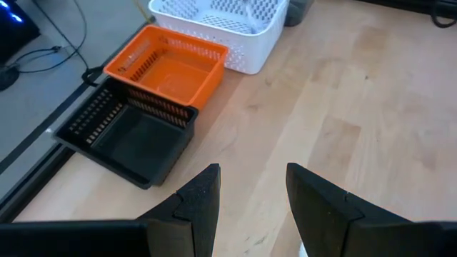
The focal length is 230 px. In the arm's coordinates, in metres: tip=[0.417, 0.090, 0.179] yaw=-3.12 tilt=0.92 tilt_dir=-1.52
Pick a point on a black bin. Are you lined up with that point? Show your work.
Black bin: pixel (127, 128)
Spot straight below the gripper: (247, 233)
Offset right in the image: about -0.173 m
Offset up in the image: about 0.146 m
Image right, in the arm's axes = (cos(yaw), sin(yaw)) = (cos(-3.12), sin(-3.12)) = (-1.000, -0.022)
Image up, in the arm's axes = (-sin(yaw), cos(yaw)) = (0.022, -1.000)
Move = offset right * image right + offset up * image up = -0.173 * (-1.000, -0.022) + 0.146 * (0.022, -1.000) = (0.176, -0.142) m
New position = tip + move = (0.417, 0.090) + (0.176, -0.142) = (0.593, -0.052) m
Distance to move = sqrt(0.176^2 + (-0.142)^2) = 0.226 m
Lined up (within 0.02 m)? 0.226 >= 0.02, so no
